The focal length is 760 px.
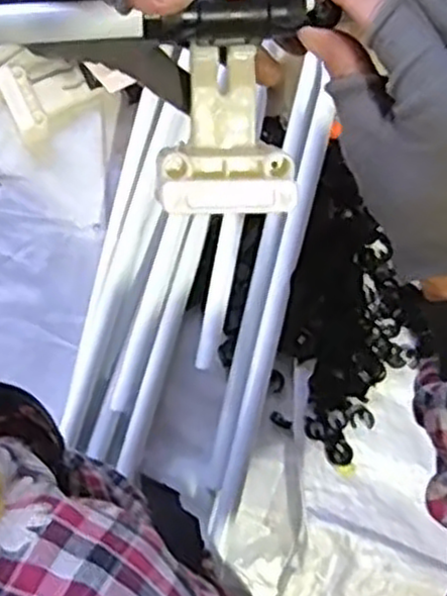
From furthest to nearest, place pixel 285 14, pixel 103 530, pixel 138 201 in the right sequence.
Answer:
pixel 138 201
pixel 285 14
pixel 103 530

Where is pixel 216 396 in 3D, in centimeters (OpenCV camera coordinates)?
(-0.6, 8.0, 64.1)

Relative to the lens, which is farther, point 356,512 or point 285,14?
point 356,512

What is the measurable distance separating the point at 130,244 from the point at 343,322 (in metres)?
0.196

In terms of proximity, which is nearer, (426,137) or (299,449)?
(426,137)

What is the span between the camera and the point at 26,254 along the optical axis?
660mm

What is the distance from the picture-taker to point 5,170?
66.7 cm

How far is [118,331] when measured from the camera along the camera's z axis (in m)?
0.618

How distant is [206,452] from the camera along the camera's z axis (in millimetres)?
641

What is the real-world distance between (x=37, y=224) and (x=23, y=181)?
4.4cm

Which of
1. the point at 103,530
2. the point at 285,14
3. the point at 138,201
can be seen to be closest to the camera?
the point at 103,530

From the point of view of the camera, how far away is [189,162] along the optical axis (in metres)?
0.335

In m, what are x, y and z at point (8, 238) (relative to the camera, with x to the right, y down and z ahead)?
(-0.189, -0.052, 0.660)

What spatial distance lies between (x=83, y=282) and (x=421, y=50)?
0.437m

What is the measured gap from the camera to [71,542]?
254 mm

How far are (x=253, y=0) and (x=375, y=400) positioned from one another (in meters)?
0.420

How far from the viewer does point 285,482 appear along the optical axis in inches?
25.37

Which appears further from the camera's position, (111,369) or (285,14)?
(111,369)

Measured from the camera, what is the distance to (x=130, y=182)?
24.30 inches

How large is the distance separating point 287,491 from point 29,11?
455mm

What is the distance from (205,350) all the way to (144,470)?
120 mm

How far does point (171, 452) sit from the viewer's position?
0.642 m

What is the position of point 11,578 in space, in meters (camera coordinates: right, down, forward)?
(-0.065, 0.085, 0.239)
